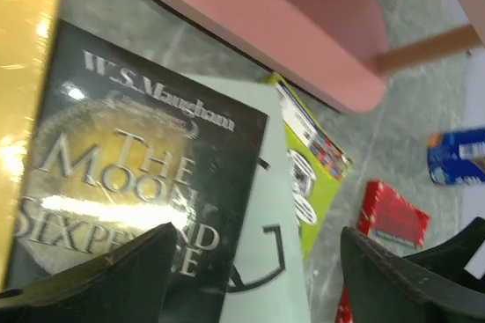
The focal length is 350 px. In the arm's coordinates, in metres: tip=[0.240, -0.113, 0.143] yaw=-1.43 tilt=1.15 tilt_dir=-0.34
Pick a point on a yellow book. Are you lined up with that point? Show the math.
Yellow book: pixel (16, 110)
Spot straight below the gripper: (126, 223)
Gap right in the image ≈ -0.075 m
Gap up in the image ≈ 0.056 m
Image right, in the arm's axes = (cos(yaw), sin(yaw)) = (cos(-1.43), sin(-1.43)) = (0.140, -0.990)
Image up, in the arm's axes = (-sin(yaw), cos(yaw)) = (0.990, 0.140)
Move = gap right · image right + gap up · image up = -0.075 · (0.140, -0.990) + 0.056 · (0.990, 0.140) = (0.045, 0.082) m
New position = tip + move = (0.240, -0.113) + (0.045, 0.082) = (0.285, -0.031) m
Length of the move = √(0.045² + 0.082²) = 0.094 m
Lined up (within 0.02 m)? 0.094 ≥ 0.02, so no
